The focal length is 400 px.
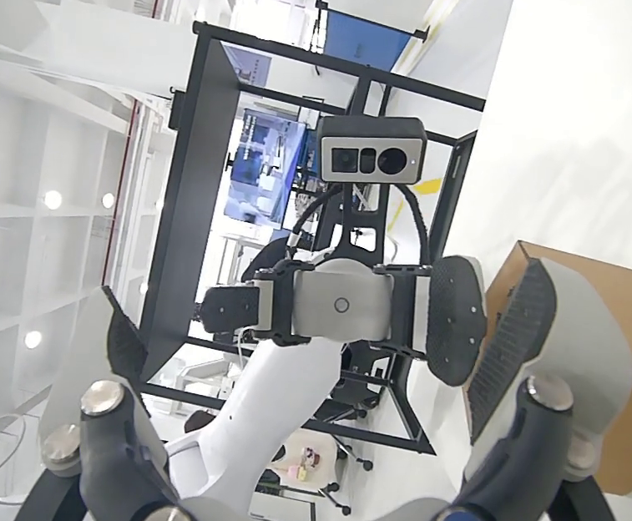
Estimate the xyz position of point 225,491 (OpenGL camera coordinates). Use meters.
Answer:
(-0.092, -0.234, -0.415)

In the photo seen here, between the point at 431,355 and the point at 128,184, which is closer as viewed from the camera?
the point at 431,355

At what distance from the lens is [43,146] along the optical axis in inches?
152.61

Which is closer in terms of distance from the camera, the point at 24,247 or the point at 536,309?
the point at 536,309

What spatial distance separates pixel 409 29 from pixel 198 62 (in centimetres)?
300.0

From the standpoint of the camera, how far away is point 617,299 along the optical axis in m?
0.180

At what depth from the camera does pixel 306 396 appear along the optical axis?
0.403 metres

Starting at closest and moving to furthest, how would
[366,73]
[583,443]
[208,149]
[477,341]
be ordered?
1. [583,443]
2. [477,341]
3. [366,73]
4. [208,149]

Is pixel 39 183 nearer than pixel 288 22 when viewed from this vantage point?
Yes

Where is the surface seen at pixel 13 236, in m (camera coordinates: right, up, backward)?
(-2.864, 0.202, -3.813)

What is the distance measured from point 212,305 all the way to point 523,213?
293mm

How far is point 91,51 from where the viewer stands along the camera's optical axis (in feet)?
9.955

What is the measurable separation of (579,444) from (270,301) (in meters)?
0.164

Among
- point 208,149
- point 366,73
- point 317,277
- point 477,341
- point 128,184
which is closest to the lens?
point 477,341

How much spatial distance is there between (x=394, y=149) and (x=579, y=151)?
0.164 meters

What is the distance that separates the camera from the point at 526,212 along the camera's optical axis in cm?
34.7

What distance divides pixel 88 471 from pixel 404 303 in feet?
0.579

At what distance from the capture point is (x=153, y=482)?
6.6cm

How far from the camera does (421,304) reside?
0.698 ft

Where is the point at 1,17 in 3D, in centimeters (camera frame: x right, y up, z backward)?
(-234.8, 178.2, -283.8)

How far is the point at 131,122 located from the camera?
183.81 inches

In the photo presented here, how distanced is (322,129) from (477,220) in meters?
0.261

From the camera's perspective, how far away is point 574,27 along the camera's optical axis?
0.326 m
